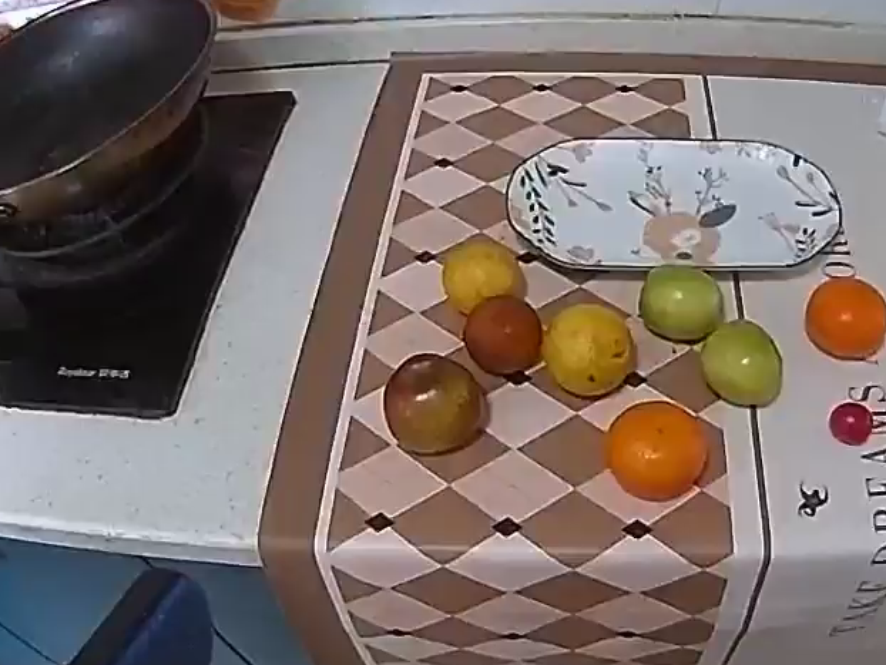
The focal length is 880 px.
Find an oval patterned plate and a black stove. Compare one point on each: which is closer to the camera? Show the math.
Oval patterned plate: pixel (617, 202), depth ~ 74.2 cm
Black stove: pixel (79, 318), depth ~ 66.8 cm
Compare the depths: 66.8 < 74.2
Answer: black stove
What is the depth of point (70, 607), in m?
0.674
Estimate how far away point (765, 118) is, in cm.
83.6
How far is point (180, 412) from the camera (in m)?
0.613
